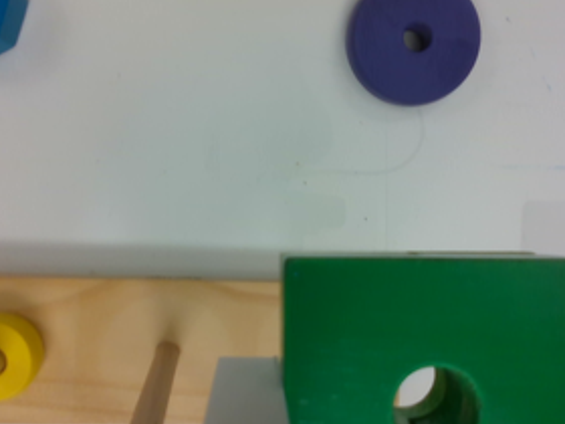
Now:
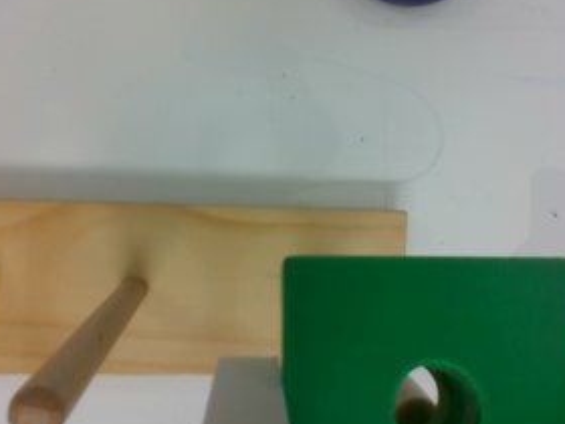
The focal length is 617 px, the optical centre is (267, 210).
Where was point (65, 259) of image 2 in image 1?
[109, 327]
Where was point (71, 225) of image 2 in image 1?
[115, 298]
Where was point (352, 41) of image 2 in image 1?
[357, 134]
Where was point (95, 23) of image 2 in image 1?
[134, 120]
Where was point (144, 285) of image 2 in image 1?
[177, 350]
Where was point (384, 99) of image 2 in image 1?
[384, 185]
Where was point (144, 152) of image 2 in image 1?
[175, 231]
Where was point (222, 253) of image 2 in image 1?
[244, 322]
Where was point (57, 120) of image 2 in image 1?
[101, 203]
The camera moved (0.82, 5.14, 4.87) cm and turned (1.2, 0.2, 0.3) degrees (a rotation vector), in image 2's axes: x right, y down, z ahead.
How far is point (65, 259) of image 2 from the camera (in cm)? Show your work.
Match in image 1: (109, 327)
Lens distortion: small
Corrected for the turn = (109, 327) rotated by (-1.2, -0.2, -0.3) degrees = (107, 341)
Parallax in y = 341 - 259 = 82 px
Pixels from centre = 341 - 210 = 131 px
Depth = (focal length × move down - pixels from centre × move ahead) / parallax = (617 × 5.14 - 131 × 4.87) / 82 = (3171.38 - 637.97) / 82 = 2533.41 / 82 = 30.9 cm
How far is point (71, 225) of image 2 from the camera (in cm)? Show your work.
Match in image 1: (115, 298)
Lens distortion: small
Corrected for the turn = (115, 298) rotated by (-1.2, -0.2, -0.3) degrees = (113, 312)
Parallax in y = 312 - 225 = 87 px
Pixels from centre = 312 - 210 = 102 px
Depth = (focal length × move down - pixels from centre × move ahead) / parallax = (617 × 5.14 - 102 × 4.87) / 87 = (3171.38 - 496.74) / 87 = 2674.64 / 87 = 30.7 cm
